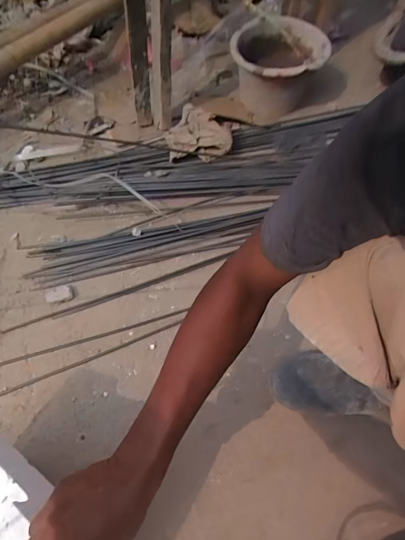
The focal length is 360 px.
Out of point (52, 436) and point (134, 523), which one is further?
point (52, 436)

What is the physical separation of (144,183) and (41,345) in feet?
1.645

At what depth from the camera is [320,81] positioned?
3.525ft

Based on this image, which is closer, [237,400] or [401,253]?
[401,253]

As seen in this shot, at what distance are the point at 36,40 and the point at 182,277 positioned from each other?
925 millimetres

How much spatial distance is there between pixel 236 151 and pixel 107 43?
0.793m

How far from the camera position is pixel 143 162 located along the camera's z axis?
1043 millimetres

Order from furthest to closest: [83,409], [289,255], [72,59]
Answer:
[72,59]
[83,409]
[289,255]

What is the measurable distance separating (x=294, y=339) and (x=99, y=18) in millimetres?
1152

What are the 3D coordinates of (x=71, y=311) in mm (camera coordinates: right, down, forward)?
(-290, 91, 791)

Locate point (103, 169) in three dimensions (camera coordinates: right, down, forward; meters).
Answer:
(-0.286, -0.293, 1.039)

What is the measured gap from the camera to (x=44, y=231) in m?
0.926

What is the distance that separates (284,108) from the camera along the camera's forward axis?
106.3 centimetres

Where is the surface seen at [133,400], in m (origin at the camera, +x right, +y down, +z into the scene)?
(-0.129, 0.244, 0.666)

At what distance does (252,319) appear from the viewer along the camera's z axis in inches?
16.57

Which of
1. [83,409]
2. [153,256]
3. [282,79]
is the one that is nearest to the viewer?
[83,409]

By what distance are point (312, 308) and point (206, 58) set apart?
3.888ft

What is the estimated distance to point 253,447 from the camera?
0.616m

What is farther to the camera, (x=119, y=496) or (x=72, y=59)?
(x=72, y=59)

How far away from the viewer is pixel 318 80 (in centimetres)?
106.7

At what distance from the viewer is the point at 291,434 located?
627 mm

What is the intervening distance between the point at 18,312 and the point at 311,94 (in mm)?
1002

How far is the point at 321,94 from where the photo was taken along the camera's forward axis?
1.091 metres
